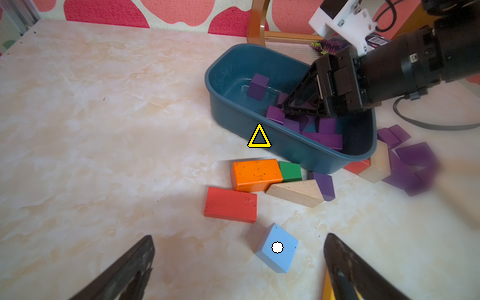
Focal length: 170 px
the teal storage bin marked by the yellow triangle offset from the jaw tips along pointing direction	152 millimetres
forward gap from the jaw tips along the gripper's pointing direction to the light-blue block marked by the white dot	42 millimetres
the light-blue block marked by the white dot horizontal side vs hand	Right
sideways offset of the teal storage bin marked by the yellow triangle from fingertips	Right 31 millimetres
